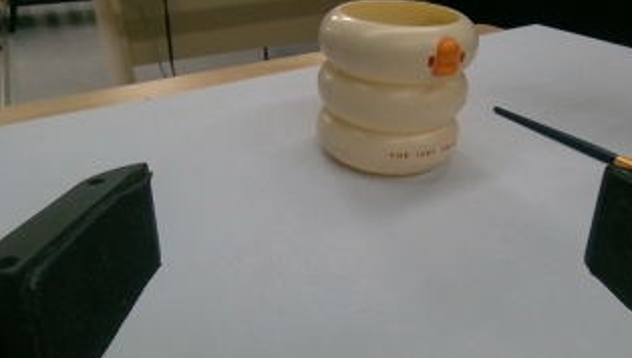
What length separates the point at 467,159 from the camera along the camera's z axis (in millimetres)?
323

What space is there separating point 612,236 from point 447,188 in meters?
0.206

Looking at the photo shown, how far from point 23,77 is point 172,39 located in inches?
54.10

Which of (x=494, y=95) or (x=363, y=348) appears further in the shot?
(x=494, y=95)

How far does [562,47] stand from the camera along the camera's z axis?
567mm

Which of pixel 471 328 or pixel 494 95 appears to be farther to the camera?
pixel 494 95

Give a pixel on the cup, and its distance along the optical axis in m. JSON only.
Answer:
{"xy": [397, 85], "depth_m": 0.264}

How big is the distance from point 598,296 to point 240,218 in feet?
0.639

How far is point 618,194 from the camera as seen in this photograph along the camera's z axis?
0.275 feet

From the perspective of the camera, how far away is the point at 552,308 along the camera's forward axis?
20.6 centimetres

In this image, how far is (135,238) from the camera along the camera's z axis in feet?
0.280

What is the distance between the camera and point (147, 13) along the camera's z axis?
146.7 centimetres

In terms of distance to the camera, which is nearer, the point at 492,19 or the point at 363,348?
the point at 363,348

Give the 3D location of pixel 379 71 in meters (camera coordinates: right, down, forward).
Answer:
(0.038, -0.064, 0.258)

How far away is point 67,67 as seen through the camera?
8.333ft

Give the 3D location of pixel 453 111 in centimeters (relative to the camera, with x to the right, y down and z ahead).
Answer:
(9.1, -4.4, 28.4)

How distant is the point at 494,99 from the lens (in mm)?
419

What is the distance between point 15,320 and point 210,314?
0.150 m
